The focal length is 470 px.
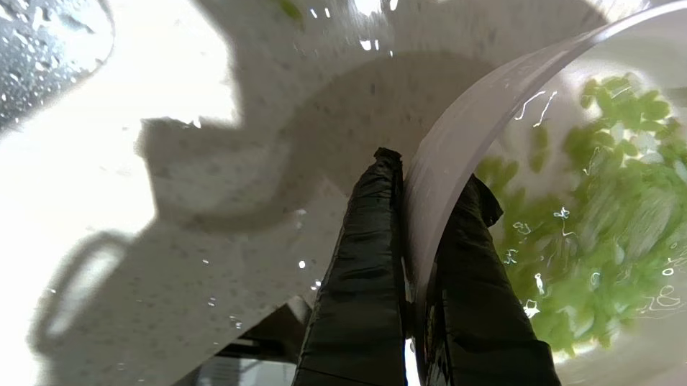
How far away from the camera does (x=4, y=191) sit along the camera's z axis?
15.7 cm

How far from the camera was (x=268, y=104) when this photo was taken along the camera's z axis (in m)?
0.174

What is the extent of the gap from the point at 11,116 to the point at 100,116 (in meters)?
0.025

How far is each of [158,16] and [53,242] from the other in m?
0.085

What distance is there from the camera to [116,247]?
17.2 centimetres

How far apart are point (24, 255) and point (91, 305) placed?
2.8 cm

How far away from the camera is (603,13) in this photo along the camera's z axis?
0.195 metres

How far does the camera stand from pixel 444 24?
0.186 meters

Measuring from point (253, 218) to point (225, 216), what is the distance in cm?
1.1

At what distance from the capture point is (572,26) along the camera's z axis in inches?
7.83

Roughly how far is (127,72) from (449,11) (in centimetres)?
12.0

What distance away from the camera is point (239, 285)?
0.192 m

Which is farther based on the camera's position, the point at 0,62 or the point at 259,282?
the point at 259,282

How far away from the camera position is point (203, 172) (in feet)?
0.570

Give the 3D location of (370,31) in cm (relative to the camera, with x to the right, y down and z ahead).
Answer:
(1.0, -6.1, 17.8)

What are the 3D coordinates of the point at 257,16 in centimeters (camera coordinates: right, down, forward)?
(-2.9, -6.1, 16.5)

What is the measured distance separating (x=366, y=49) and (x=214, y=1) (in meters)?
0.056

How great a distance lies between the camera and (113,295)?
0.579 feet

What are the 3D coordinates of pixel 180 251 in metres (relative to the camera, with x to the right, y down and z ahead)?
(-0.061, 0.022, 0.179)

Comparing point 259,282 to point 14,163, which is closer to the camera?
point 14,163
